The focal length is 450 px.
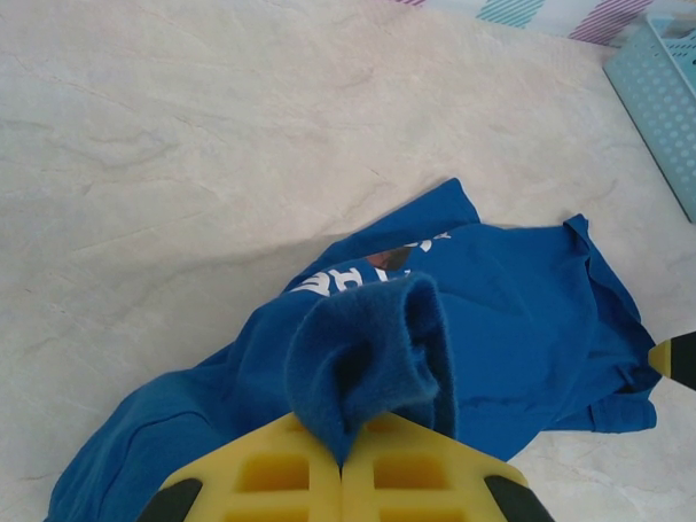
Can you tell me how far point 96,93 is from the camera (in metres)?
0.380

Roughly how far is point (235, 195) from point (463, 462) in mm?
355

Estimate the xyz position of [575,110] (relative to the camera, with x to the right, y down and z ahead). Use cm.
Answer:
(30.7, -20.3, 61.0)

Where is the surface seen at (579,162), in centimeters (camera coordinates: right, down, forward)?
(29.4, -12.5, 57.4)

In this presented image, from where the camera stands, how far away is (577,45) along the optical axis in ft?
2.208

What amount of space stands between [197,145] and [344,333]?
366mm

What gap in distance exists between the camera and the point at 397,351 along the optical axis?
6.7cm

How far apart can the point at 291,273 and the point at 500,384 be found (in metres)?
0.204

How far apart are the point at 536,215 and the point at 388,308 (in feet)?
1.616

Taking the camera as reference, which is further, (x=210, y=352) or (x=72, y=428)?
(x=210, y=352)

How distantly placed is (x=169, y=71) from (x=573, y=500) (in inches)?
21.01

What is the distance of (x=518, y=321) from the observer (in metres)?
0.426

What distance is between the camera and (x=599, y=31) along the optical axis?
0.690 m

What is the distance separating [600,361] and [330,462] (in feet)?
1.487

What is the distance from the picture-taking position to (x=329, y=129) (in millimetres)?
454

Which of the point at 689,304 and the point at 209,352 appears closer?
the point at 209,352

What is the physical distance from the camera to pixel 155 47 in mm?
417

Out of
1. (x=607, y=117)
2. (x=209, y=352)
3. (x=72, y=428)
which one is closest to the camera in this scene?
(x=72, y=428)

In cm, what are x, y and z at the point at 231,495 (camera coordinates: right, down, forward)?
(-1.6, 3.2, 6.0)

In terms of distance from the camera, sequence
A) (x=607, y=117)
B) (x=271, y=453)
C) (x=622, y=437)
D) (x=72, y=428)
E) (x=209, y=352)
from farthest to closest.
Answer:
(x=607, y=117)
(x=622, y=437)
(x=209, y=352)
(x=72, y=428)
(x=271, y=453)

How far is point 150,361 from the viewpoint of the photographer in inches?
12.60

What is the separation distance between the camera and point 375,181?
450 millimetres

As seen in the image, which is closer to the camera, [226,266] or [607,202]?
[226,266]
